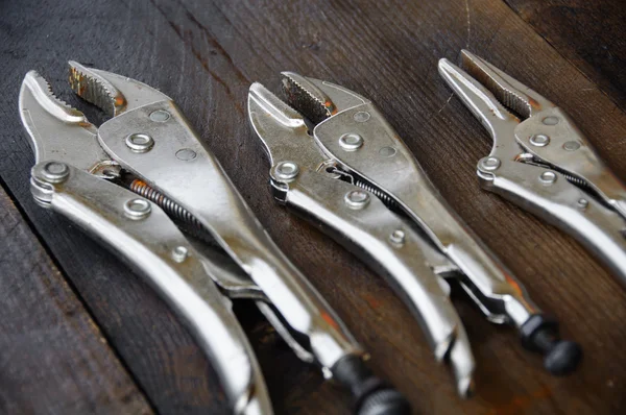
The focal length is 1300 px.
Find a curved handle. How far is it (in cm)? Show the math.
Location: (225, 220)
Opposite edges: (127, 114), (348, 354)
Size in pixels = sqrt((348 - 127)^2 + (354 - 114)^2) = 326 px
True size: about 13.5 cm
Distance = focal length * true size / size in pixels = 1300 * 13.5 / 326 = 53.8 cm
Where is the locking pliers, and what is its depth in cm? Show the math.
Location: (392, 216)
Opposite edges: (261, 84), (555, 372)
Size in pixels = sqrt((555 - 261)^2 + (372 - 84)^2) = 412 px
True size: about 17.1 cm
Distance = focal length * true size / size in pixels = 1300 * 17.1 / 412 = 54.0 cm
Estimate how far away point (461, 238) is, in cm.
52.0
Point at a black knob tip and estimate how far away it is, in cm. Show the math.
Location: (551, 345)
Opposite edges: (527, 320), (574, 369)
Size in pixels = sqrt((574 - 527)^2 + (369 - 320)^2) = 68 px
True size: about 2.6 cm
Distance = focal length * true size / size in pixels = 1300 * 2.6 / 68 = 49.7 cm
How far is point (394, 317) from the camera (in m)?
0.523
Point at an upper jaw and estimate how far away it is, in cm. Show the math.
Location: (318, 97)
Opposite edges: (283, 89), (368, 102)
Size in pixels = sqrt((368 - 283)^2 + (102 - 89)^2) = 86 px
True size: about 4.0 cm
Distance = focal length * true size / size in pixels = 1300 * 4.0 / 86 = 60.5 cm
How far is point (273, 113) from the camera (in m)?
0.589
